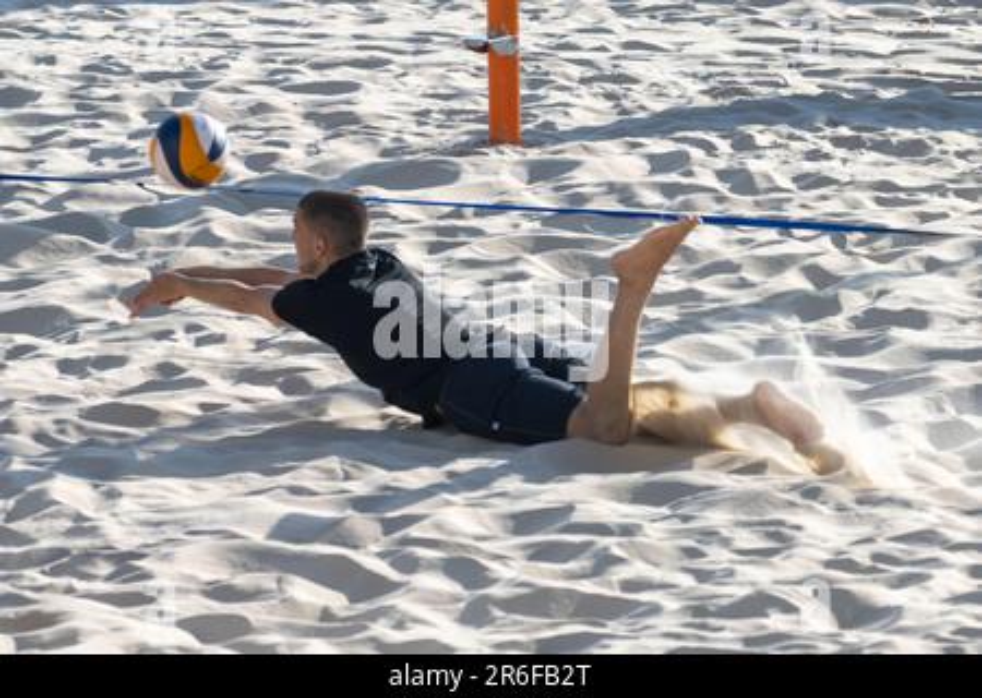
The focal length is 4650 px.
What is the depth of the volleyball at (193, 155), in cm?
1246.4
